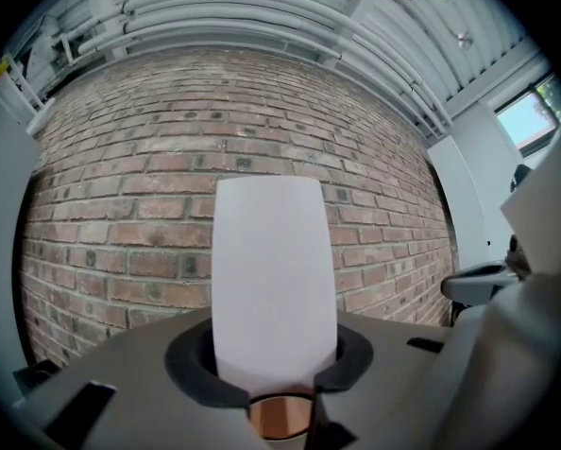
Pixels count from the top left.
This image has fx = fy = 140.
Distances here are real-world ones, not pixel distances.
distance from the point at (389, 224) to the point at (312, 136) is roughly 16.1 inches
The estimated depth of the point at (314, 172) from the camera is 15.3 inches.
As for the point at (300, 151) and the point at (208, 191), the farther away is the point at (300, 151).
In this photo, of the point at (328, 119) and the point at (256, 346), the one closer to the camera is the point at (256, 346).
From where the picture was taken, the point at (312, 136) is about 17.0 inches away.
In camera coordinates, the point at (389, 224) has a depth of 17.6 inches.
